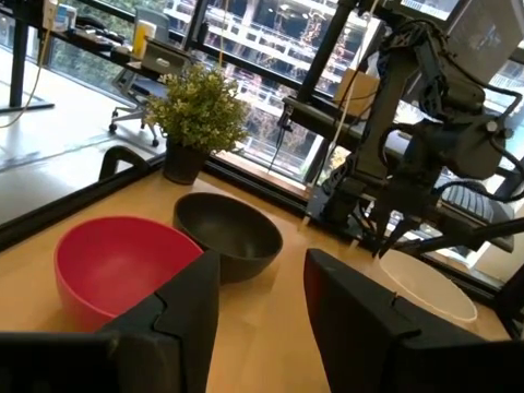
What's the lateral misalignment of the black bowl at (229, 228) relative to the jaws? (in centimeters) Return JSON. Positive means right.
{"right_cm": -0.8}
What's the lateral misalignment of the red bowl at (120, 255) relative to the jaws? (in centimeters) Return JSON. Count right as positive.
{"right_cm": -13.0}
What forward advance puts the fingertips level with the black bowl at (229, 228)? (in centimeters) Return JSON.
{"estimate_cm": 39.8}
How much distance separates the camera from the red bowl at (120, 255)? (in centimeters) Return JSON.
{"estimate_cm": 39.5}
